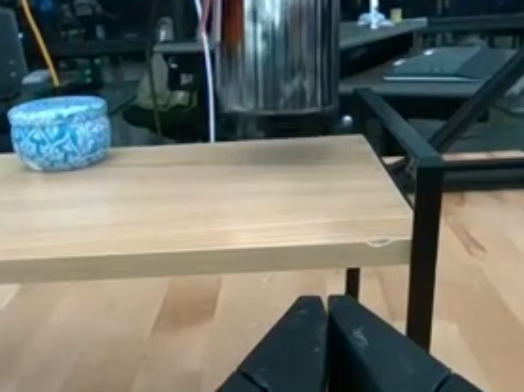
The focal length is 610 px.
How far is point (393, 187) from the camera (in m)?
0.32
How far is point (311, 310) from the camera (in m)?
0.10
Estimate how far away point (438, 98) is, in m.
1.10
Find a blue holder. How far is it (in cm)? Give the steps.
Position in the image: (63, 132)
Endpoints: (12, 139), (109, 127)
Size in the image = √((109 − 12)² + (139 − 127)²) = 98 px
True size ≈ 6.0 cm
Depth = focal length × true size ÷ size in the image = 610 × 6.0 ÷ 98 = 37.3 cm
